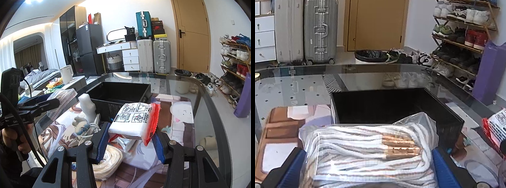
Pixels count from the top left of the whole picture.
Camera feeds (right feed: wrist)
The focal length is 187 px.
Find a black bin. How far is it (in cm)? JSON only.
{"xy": [395, 106], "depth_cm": 33.6}
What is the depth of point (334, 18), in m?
1.758
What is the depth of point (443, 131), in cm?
23.9
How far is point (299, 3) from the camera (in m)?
1.560
